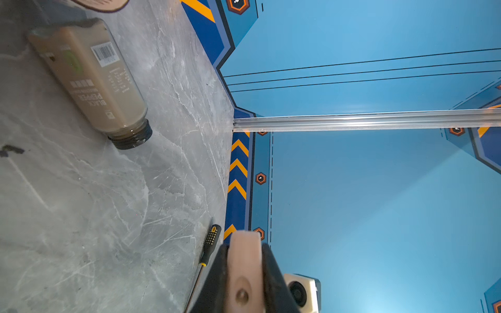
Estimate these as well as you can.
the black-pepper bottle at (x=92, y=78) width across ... 6 centimeters.
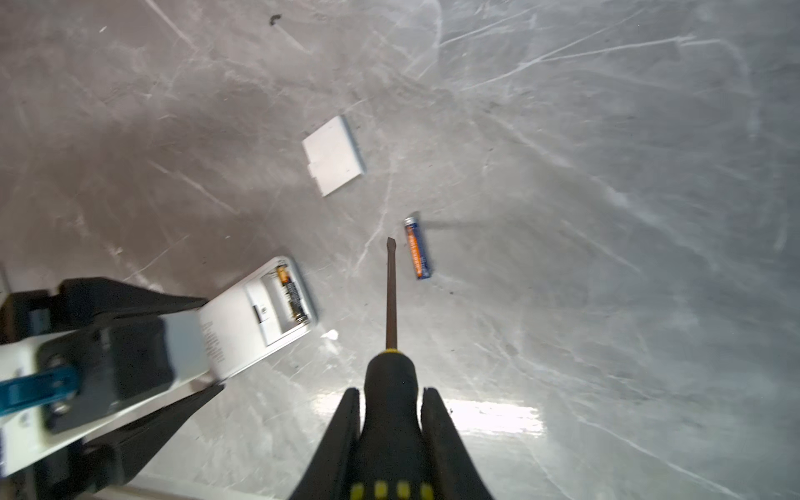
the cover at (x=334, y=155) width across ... 4 centimeters.
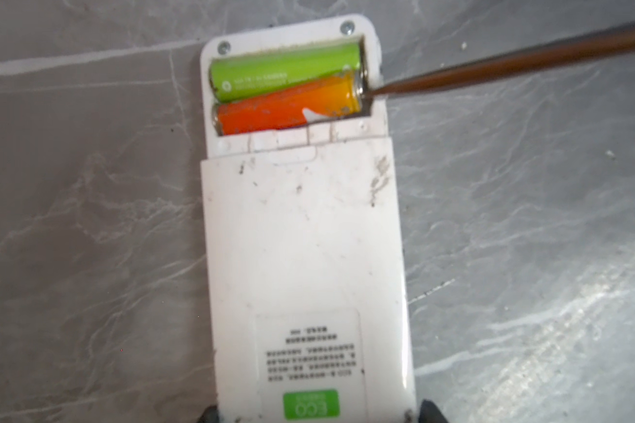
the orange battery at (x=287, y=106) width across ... 1 centimeter.
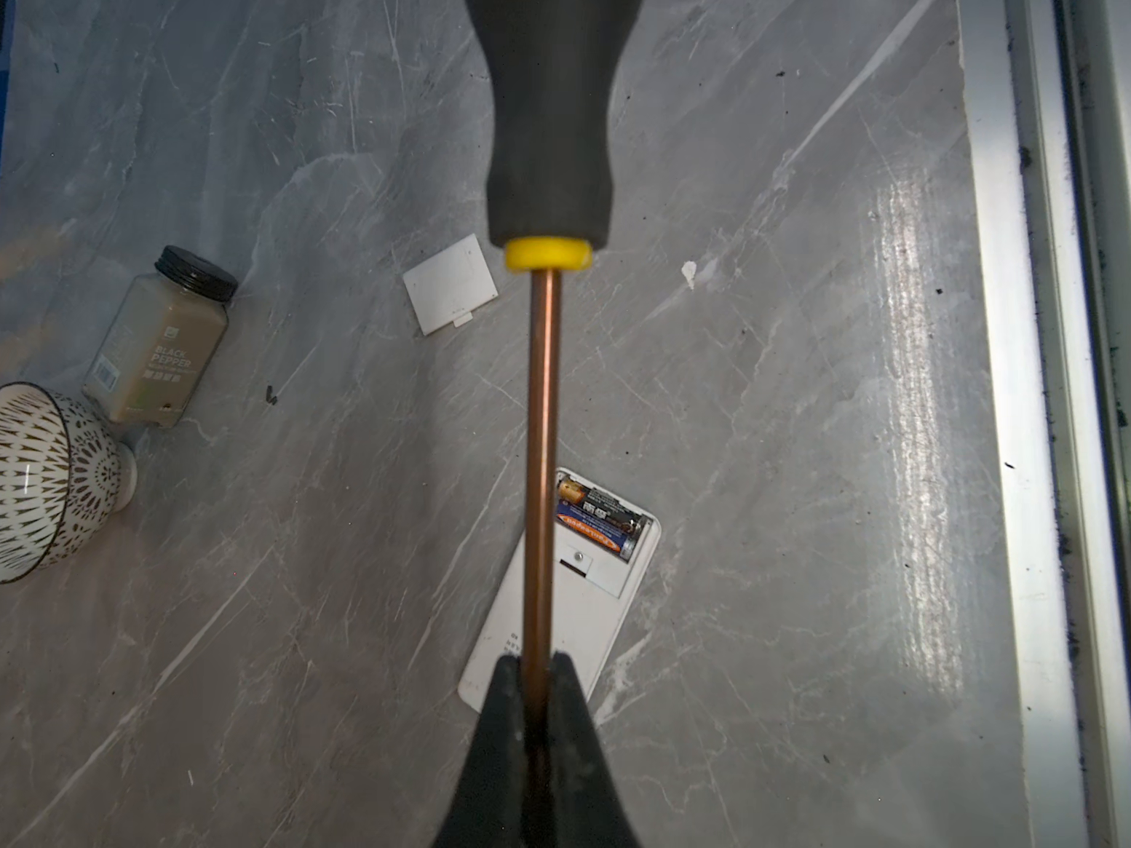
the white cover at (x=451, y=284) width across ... 5 centimeters.
